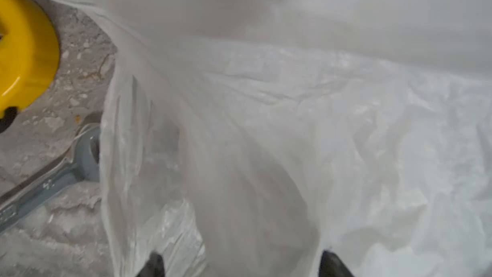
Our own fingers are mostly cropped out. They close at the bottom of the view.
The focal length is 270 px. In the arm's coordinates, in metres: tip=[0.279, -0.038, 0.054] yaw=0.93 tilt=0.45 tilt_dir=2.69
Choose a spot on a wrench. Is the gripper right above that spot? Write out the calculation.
Wrench: pixel (76, 166)
Going straight down, the gripper lands at: (248, 217)
Gap right in the picture: about -0.090 m
Gap up in the picture: about 0.024 m
Picture right, in the arm's axes = (cos(yaw), sin(yaw)) = (cos(0.93), sin(0.93)) = (0.598, 0.802)
Picture up, in the arm's axes = (-sin(yaw), cos(yaw)) = (-0.802, 0.598)
Move = gap right * picture right + gap up * picture up = -0.090 * (0.598, 0.802) + 0.024 * (-0.802, 0.598) = (-0.073, -0.058) m
New position = tip + move = (0.279, -0.038) + (-0.073, -0.058) = (0.206, -0.096) m
Distance to move = sqrt((-0.073)^2 + (-0.058)^2) = 0.093 m
Lined up (within 0.02 m)? 0.093 >= 0.02, so no
